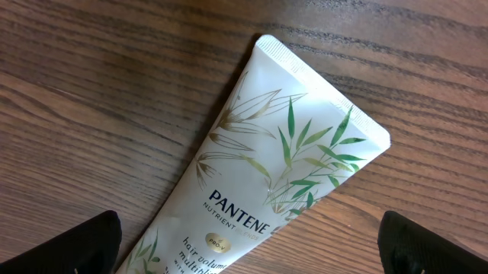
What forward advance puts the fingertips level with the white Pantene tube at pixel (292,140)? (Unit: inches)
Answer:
1.0in along the approach axis.
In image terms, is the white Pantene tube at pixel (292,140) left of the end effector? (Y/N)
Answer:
N
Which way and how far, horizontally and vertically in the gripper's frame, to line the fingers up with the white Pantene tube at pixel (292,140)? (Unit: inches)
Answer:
The gripper should go 0.9in to the right and 0.9in up.
